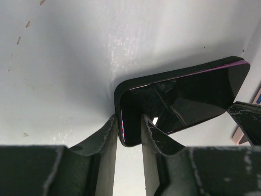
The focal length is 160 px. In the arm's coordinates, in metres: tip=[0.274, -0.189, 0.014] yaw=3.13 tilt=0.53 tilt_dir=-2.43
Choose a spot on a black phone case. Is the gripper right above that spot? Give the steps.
Black phone case: pixel (119, 88)
Spot straight below the gripper: (129, 118)
Error right in the picture ~ -0.006 m
Error up in the picture ~ 0.031 m
Picture right, in the arm's axes = (cos(yaw), sin(yaw)) = (cos(3.13), sin(3.13)) = (-1.000, 0.012)
Picture up, in the arm's axes = (-sin(yaw), cos(yaw)) = (-0.012, -1.000)
Move = error right * picture right + error up * picture up = -0.006 * (-1.000, 0.012) + 0.031 * (-0.012, -1.000) = (0.006, -0.031) m
Goal = tip + move = (0.274, -0.189) + (0.006, -0.031) = (0.280, -0.220) m
Length of the move = sqrt(0.006**2 + (-0.031)**2) = 0.032 m
Lined up (within 0.02 m)? 0.032 >= 0.02, so no
